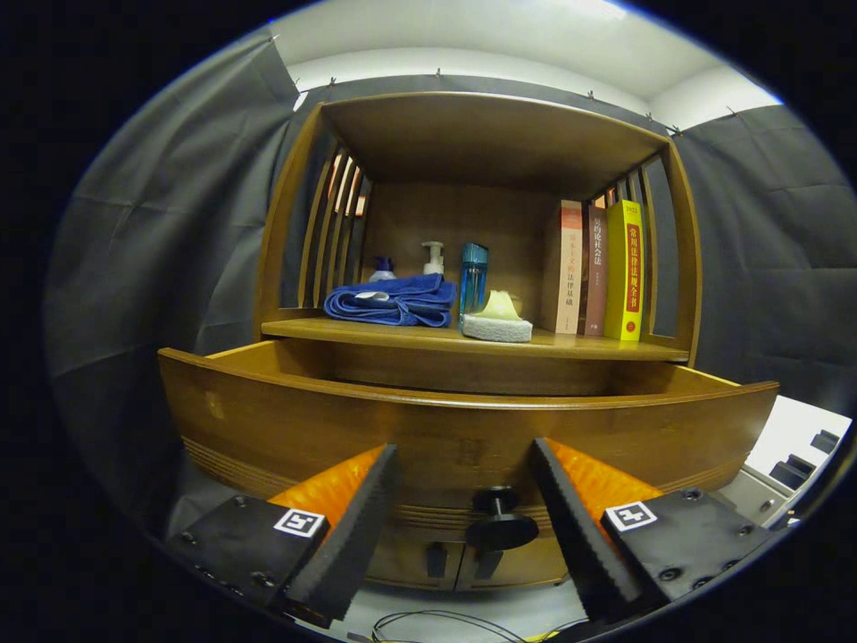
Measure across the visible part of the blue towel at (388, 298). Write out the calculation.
True size ≈ 19.1 cm
Endpoints: (328, 296), (453, 301)
Size in the image = √((453 - 328)² + (301 - 296)²) = 125 px
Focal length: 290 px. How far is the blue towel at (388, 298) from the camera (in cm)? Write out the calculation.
Depth = focal length · true size / size in the image = 290 · 19.1 / 125 = 44.3 cm
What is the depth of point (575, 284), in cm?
48.6
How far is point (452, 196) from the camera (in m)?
0.64
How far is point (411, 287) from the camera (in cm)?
44.3
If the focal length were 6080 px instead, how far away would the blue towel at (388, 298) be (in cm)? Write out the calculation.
Depth = focal length · true size / size in the image = 6080 · 19.1 / 125 = 929.0 cm
